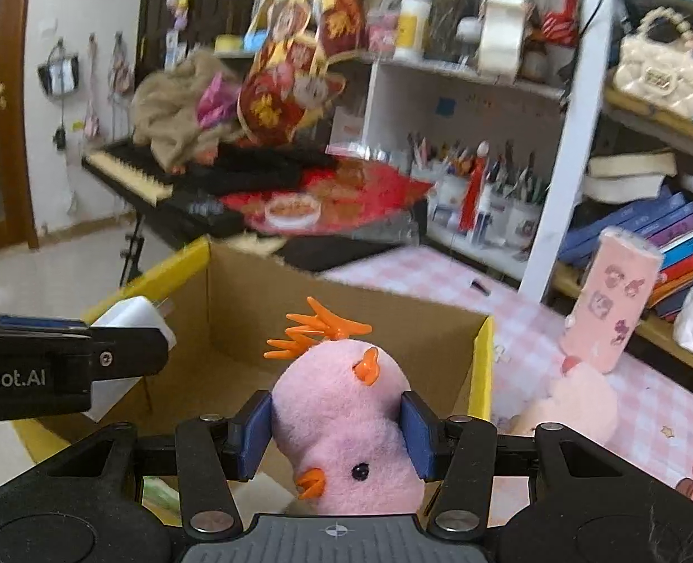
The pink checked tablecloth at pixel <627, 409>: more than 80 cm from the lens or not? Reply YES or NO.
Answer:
NO.
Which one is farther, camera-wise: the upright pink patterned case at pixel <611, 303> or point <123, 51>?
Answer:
point <123, 51>
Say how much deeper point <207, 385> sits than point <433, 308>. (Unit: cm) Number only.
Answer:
5.1
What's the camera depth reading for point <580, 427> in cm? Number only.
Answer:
28.0
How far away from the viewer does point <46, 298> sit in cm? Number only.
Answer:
158.5
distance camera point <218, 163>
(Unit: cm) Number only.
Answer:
71.3
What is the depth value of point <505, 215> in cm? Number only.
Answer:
73.7
